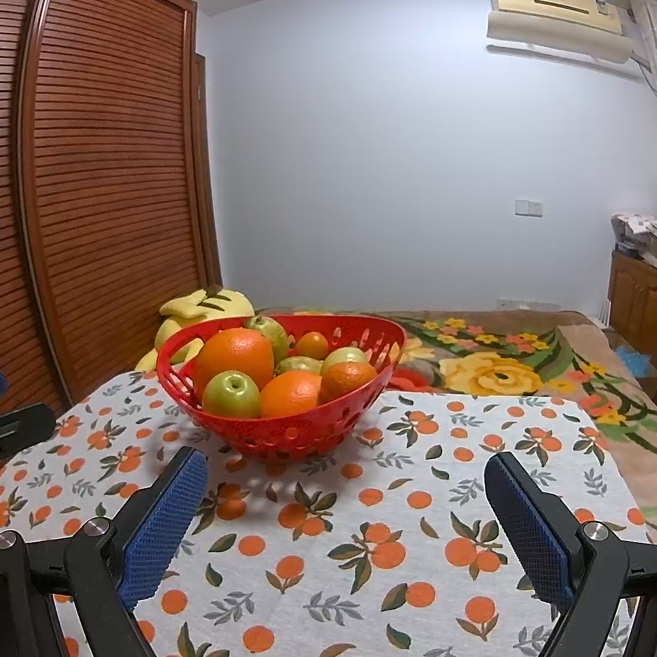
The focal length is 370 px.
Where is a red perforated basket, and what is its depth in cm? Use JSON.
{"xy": [314, 431], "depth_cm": 28.4}
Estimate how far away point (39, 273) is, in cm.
61.8
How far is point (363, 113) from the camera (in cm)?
178.8
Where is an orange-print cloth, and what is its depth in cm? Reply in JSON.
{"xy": [350, 587], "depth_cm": 21.6}
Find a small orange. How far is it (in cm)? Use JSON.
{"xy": [344, 377], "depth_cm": 29.4}
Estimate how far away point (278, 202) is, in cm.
212.5
